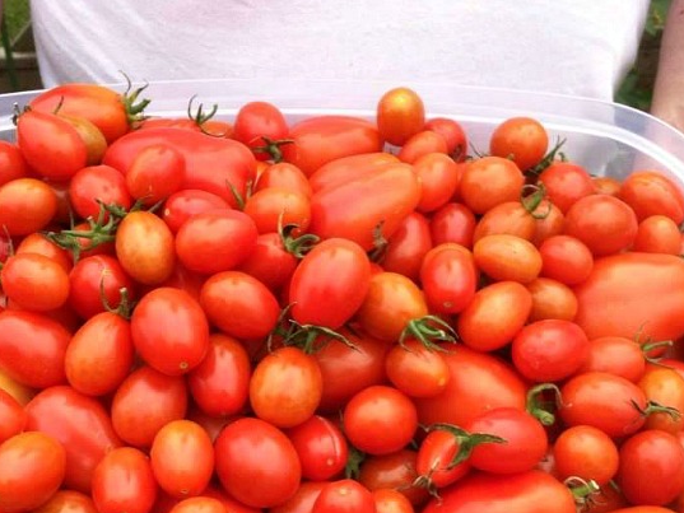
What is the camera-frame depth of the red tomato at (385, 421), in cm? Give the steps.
Edges: (342, 420), (418, 420)
Actual span across the line of sight ~ 2.9 cm
Apparent span = 418 - 342 = 76 px
Focal length ~ 820 px
Depth = focal length * actual span / apparent span = 820 * 2.9 / 76 = 31.3 cm
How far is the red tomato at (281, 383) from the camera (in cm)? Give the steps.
Edges: (285, 347), (285, 429)
Actual span across the line of sight ~ 3.1 cm
Apparent span = 429 - 347 = 82 px
Depth = focal length * actual span / apparent span = 820 * 3.1 / 82 = 31.0 cm
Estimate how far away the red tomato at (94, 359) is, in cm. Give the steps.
Edges: (101, 312), (101, 396)
Actual span across the line of sight ~ 3.2 cm
Apparent span = 396 - 312 = 84 px
Depth = focal length * actual span / apparent span = 820 * 3.2 / 84 = 31.2 cm
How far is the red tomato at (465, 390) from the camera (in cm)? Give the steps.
Edges: (417, 400), (525, 399)
Actual span across the line of sight ~ 4.4 cm
Apparent span = sqrt((525 - 417)**2 + (400 - 399)**2) = 108 px
Depth = focal length * actual span / apparent span = 820 * 4.4 / 108 = 33.4 cm
